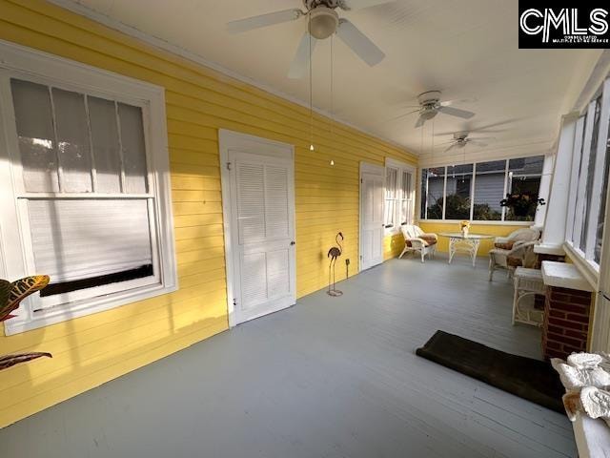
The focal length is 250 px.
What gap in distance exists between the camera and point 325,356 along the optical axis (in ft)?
7.66

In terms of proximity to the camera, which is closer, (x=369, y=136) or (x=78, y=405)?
(x=78, y=405)

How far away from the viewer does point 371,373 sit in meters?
2.10

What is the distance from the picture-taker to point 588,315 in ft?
6.61

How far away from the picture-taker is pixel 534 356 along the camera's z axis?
7.50ft

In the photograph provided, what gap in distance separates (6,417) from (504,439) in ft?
10.3

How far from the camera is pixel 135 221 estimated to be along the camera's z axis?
7.23ft

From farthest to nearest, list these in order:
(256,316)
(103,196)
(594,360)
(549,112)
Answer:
1. (549,112)
2. (256,316)
3. (103,196)
4. (594,360)

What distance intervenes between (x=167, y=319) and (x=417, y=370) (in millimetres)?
2269

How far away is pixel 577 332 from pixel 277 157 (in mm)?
3313

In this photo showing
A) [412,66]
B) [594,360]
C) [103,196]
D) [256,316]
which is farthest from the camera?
[256,316]

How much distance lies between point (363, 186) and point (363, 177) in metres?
0.16

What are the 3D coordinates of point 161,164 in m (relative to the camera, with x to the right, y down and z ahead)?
(-1.27, -0.57, 2.24)

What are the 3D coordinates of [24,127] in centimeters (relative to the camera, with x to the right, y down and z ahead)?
(-187, -68, 169)

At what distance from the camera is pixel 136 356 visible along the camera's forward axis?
7.18ft

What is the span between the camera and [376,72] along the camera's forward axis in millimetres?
2736

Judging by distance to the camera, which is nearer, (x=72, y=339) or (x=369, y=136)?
(x=72, y=339)

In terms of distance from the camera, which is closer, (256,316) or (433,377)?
(433,377)

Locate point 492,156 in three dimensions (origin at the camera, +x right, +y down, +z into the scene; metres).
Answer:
(4.68, -1.80, 6.32)

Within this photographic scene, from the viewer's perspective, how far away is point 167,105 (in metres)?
2.27

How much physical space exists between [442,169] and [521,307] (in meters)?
5.05

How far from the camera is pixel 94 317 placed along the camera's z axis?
1.97 meters

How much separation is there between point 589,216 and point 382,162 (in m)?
3.57
